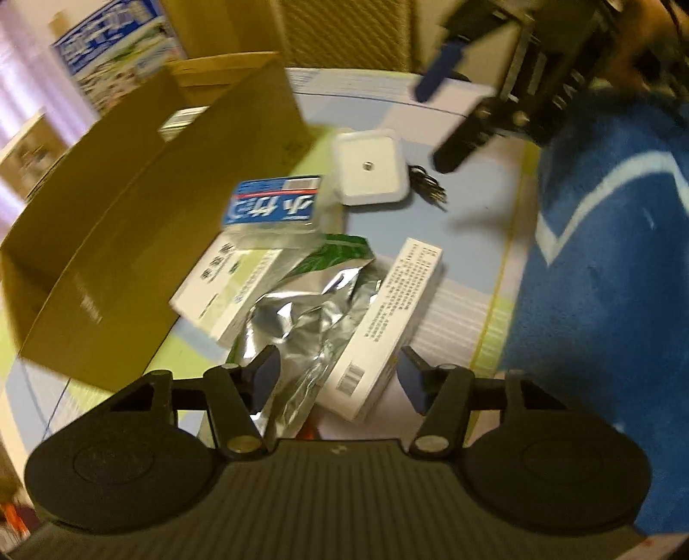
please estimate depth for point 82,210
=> 28.9 cm
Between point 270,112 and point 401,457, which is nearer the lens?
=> point 401,457
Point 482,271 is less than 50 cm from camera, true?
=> yep
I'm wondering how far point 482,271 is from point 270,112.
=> 23.6 cm
